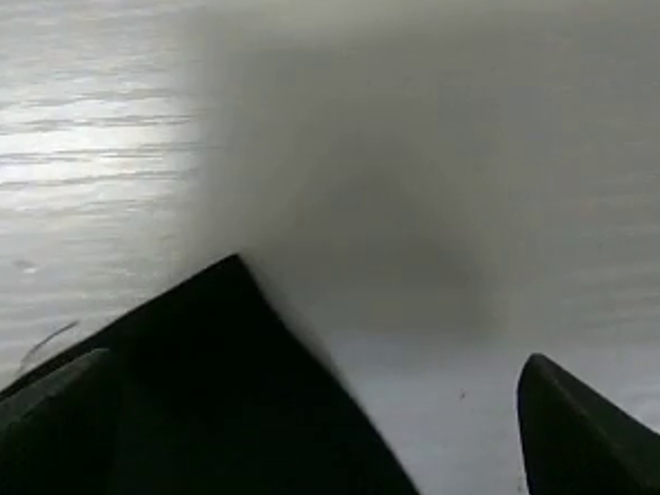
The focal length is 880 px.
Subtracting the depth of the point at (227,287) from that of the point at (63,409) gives -0.041 m.
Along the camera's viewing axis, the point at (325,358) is 0.168 m out.
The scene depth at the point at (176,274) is 0.166 m.
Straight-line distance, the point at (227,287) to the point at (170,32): 0.047 m.
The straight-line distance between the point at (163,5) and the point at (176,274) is 0.049 m.
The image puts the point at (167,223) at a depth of 0.163 m.
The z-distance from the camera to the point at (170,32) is 0.154 m.
